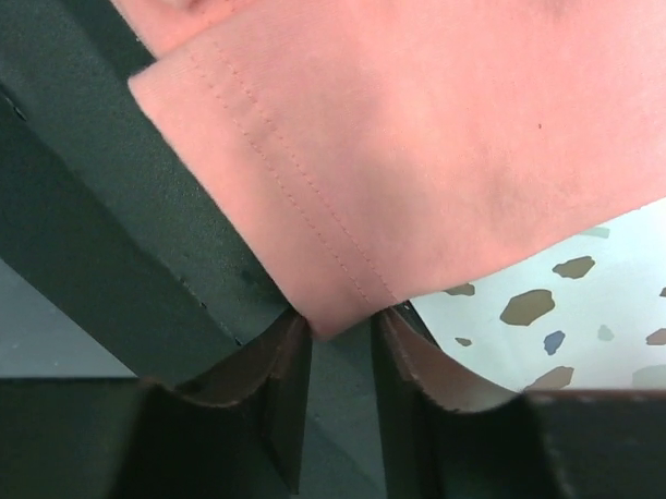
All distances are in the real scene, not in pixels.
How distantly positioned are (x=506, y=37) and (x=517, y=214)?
46 millimetres

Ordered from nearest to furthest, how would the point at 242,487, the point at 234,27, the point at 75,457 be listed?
the point at 75,457, the point at 242,487, the point at 234,27

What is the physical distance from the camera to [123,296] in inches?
5.95

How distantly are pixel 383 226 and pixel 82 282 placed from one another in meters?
0.106

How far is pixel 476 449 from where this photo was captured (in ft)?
0.138

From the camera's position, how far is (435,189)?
4.64 inches

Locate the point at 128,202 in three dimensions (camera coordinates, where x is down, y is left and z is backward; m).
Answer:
(-0.014, 0.062, -0.132)

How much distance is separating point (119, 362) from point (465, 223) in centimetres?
14.2

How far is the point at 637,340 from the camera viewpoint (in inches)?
5.95

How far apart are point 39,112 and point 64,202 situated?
0.027 meters

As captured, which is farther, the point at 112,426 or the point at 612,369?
the point at 612,369

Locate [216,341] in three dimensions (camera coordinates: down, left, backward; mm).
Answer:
(34, 43, -159)

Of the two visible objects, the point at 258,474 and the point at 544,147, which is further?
the point at 544,147

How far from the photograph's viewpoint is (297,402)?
101 mm

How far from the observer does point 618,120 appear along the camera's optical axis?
0.110 metres

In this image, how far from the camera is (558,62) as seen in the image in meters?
0.105

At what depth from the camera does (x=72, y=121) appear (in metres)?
0.120

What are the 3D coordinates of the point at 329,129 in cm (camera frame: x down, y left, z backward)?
(-3.1, 0.1, -11.1)

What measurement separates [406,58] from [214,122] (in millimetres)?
50

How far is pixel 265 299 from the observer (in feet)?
0.487

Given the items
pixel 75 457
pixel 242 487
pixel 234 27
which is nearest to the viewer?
pixel 75 457

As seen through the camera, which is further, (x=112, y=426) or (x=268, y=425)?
(x=268, y=425)
